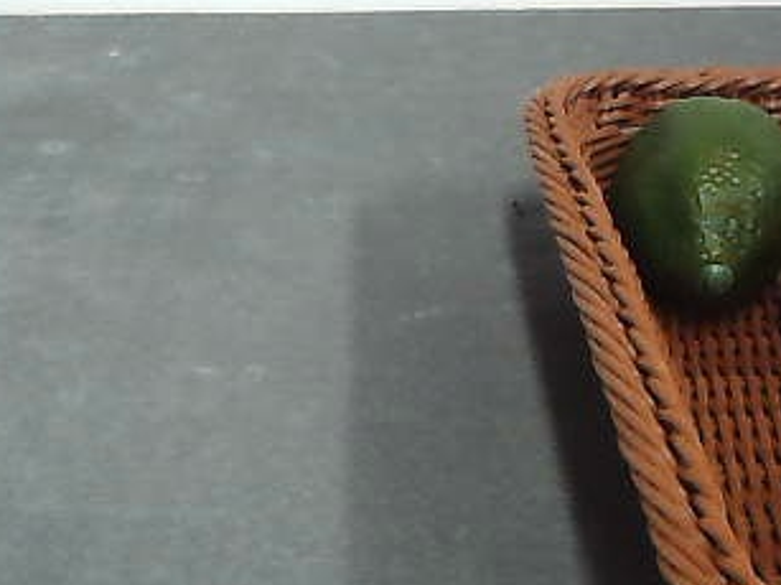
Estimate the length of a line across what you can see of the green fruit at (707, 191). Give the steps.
Physical size ≈ 6.8 cm
Edge pixels: (664, 108), (758, 289)
Size in pixels = sqrt((758 - 664)^2 + (289 - 108)^2) = 204 px
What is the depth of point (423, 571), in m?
0.295
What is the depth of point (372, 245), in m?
0.446
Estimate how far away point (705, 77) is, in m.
0.407
